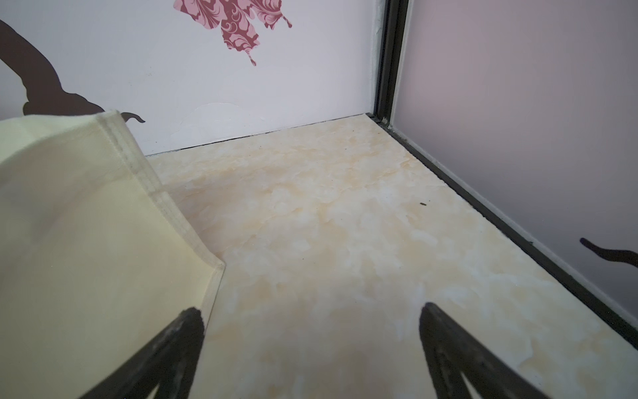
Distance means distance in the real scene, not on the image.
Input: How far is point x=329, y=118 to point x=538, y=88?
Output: 34 cm
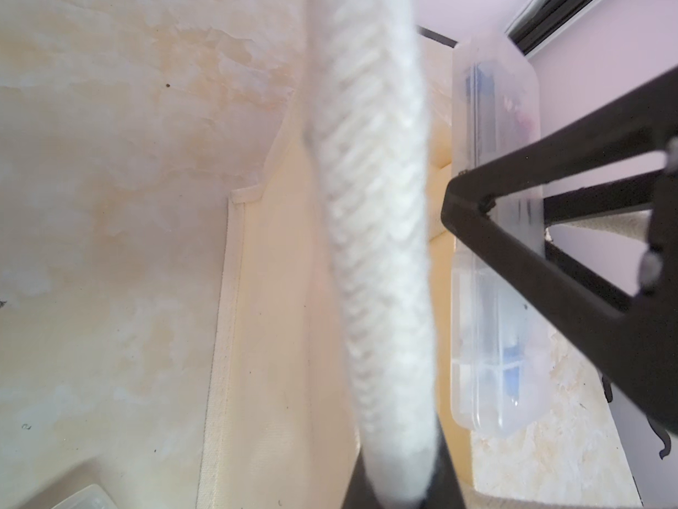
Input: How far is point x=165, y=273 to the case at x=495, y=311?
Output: 21 cm
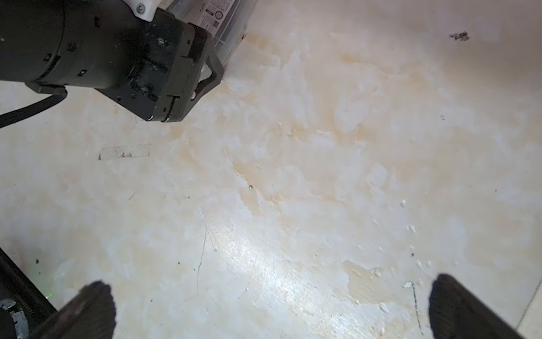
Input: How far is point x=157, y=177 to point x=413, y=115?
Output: 25 cm
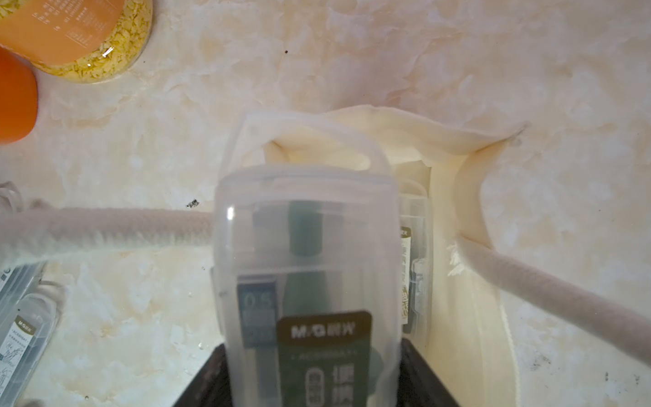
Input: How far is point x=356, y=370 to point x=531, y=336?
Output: 27 cm
